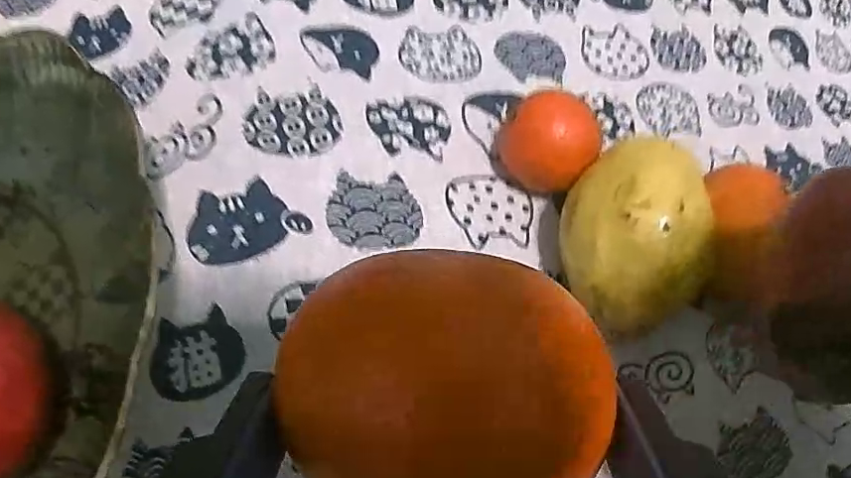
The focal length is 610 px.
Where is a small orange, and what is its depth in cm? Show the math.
Pixel: (551, 139)
Endpoints: (513, 180), (585, 101)
Size in pixels = √((585 − 513)² + (180 − 101)²) = 107 px
Physical size ≈ 4.6 cm
Depth = focal length × physical size / size in pixels = 610 × 4.6 / 107 = 26.2 cm
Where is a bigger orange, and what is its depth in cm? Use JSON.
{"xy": [441, 389], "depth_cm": 8.8}
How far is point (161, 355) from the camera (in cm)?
20.1
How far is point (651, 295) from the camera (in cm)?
21.1
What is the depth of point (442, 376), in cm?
8.9
